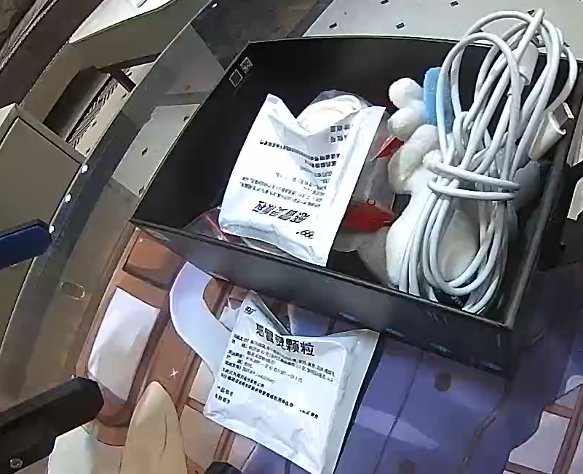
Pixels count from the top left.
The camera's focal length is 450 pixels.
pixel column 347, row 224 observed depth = 0.223 m.
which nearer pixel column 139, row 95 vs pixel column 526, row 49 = Pixel column 526, row 49.
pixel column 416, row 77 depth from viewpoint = 0.200 m.
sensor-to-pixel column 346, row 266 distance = 0.223 m.
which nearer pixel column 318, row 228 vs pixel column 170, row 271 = Pixel column 318, row 228.
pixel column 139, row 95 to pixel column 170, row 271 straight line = 0.269 m.
